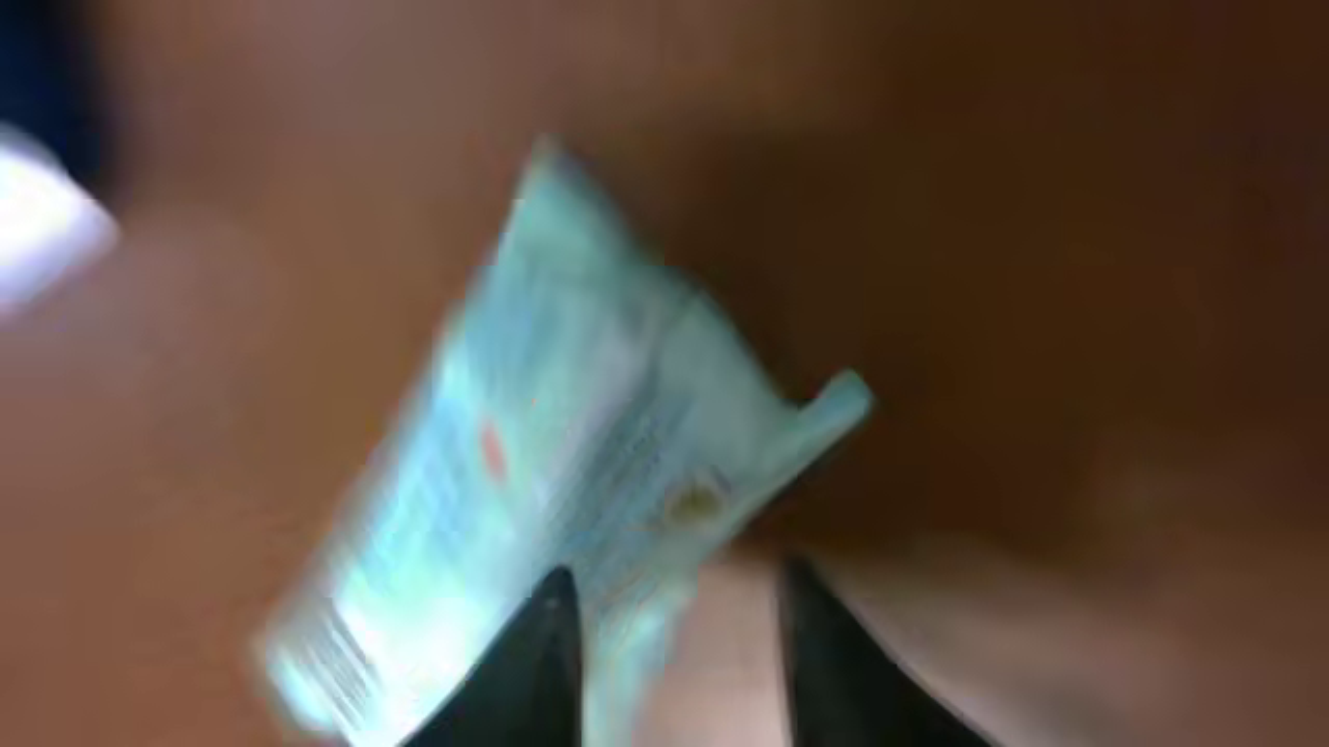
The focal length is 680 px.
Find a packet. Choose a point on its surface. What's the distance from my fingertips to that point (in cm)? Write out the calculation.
Where the fingertips would meet: pixel (657, 618), depth ≈ 9.5 cm
Packet: pixel (561, 434), depth ≈ 13.5 cm
Ahead = object depth - fingertip depth = 13.5 - 9.5 = 4.0 cm
Right of the fingertips ≈ -1.9 cm
Down from the fingertips ≈ -2.2 cm
Distance = √(ahead² + right² + down²) = √(4.0² + (-1.9)² + (-2.2)²) = 4.9 cm
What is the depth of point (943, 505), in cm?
12.1
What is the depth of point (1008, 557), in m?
0.12
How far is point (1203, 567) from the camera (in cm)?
11.1
